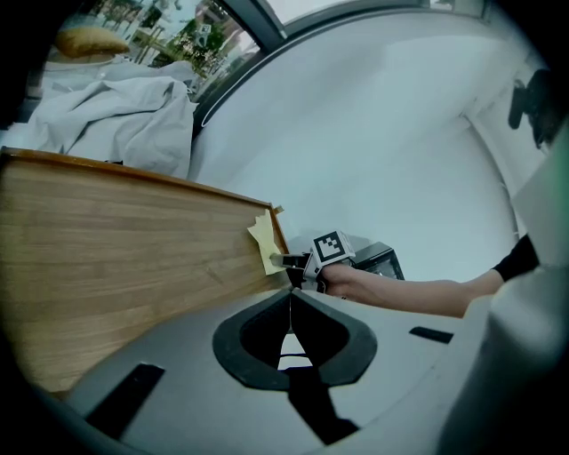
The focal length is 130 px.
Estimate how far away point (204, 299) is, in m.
0.175
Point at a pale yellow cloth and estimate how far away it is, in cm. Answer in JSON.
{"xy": [261, 231], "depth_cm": 36.0}
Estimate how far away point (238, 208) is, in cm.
33.2
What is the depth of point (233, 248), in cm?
27.0
